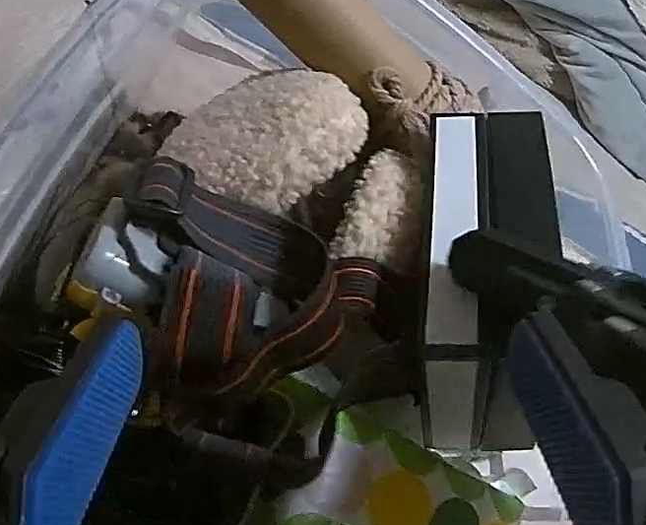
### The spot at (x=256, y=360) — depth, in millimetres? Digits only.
167

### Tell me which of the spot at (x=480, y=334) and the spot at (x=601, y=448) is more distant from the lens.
spot at (x=480, y=334)

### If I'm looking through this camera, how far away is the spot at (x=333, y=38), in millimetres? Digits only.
248

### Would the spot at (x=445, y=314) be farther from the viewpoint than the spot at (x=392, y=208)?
no

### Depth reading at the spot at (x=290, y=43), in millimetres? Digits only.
253

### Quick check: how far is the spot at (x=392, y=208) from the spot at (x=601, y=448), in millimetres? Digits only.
156

